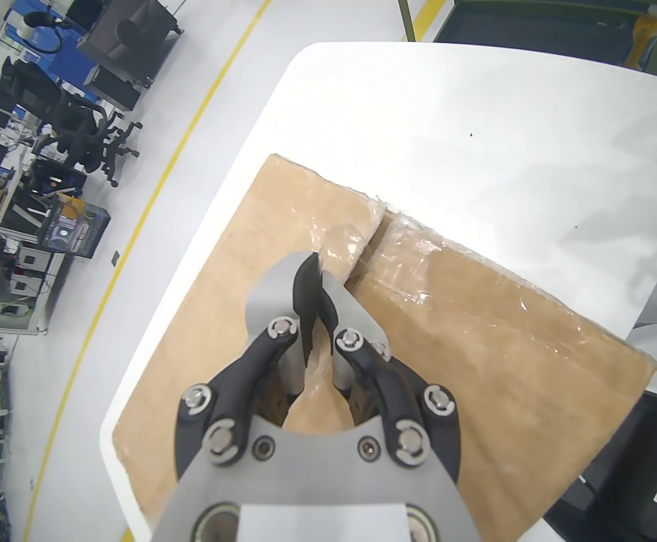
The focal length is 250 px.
Depth reading at the surface at (x=331, y=178)? Use cm. Roughly is fine. Just the number. 37
what is distance of the surface at (x=250, y=115) to the camera
Use cm. Roughly is fine. Just the number. 159
I need to know which is nearer the camera, the surface at (x=111, y=233) or the surface at (x=570, y=76). surface at (x=570, y=76)
please estimate depth for the surface at (x=95, y=134)
Use cm. Roughly is fine. Just the number. 209
How far back from the lens is the surface at (x=249, y=254)? Use cm. Roughly is fine. Just the number. 18
